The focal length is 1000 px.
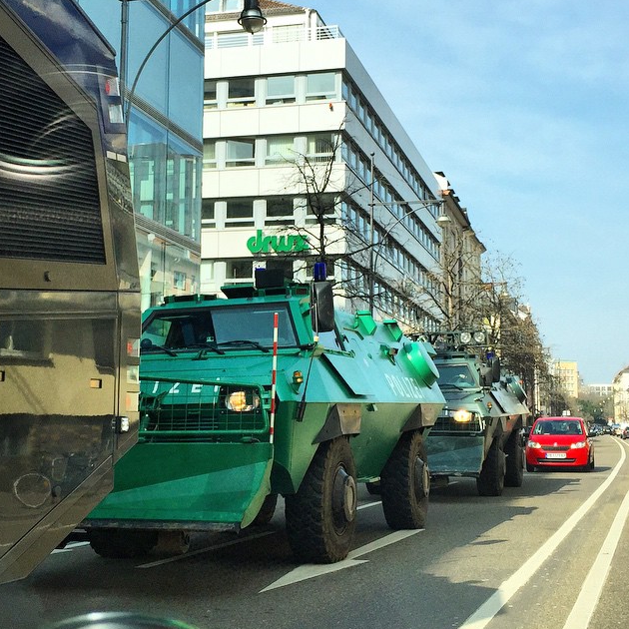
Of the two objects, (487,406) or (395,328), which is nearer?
(395,328)

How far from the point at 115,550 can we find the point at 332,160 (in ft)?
52.9

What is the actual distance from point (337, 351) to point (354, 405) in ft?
1.99

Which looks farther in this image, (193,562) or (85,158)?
(193,562)

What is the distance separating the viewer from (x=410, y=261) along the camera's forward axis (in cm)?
6212

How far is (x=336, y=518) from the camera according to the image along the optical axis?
826cm

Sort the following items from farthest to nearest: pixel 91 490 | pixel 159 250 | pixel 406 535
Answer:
pixel 159 250 → pixel 406 535 → pixel 91 490

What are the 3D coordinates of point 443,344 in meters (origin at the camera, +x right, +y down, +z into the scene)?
(2.63, 0.62, 20.43)

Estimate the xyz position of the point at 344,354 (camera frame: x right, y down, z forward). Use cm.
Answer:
(29, 38, 949)

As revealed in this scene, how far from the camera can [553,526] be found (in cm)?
1161

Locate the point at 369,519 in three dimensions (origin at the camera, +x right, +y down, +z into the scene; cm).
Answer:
(68, 253, 1237)

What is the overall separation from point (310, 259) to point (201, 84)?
7.41 metres

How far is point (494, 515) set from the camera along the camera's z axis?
13.0 metres

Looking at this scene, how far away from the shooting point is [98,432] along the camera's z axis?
13.1ft

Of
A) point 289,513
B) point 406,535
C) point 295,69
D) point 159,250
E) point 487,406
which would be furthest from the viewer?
point 295,69

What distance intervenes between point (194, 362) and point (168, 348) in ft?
1.77

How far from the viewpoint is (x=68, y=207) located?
13.2 feet

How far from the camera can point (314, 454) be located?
815cm

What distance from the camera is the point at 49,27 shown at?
3940 mm

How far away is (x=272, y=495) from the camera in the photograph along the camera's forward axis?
29.5 ft

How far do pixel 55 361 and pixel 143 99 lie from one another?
1882 cm

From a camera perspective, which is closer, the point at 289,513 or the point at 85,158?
the point at 85,158

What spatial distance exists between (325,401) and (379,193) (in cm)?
4486
